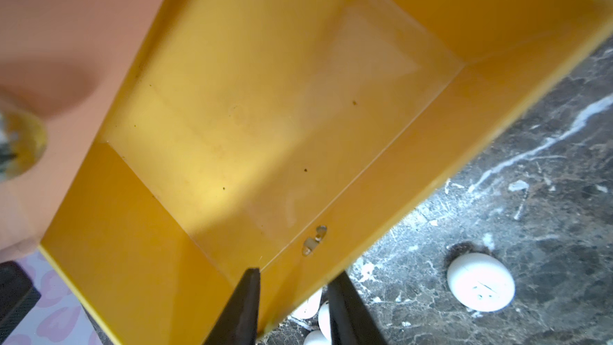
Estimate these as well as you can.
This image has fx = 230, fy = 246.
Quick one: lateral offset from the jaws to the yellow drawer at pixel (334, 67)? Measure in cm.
Looks like 2.5 centimeters right.
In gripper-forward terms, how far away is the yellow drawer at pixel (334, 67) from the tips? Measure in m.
The yellow drawer at pixel (334, 67): 0.084 meters.
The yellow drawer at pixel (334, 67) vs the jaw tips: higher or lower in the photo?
The yellow drawer at pixel (334, 67) is higher in the photo.
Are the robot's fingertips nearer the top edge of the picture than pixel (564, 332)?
Yes.
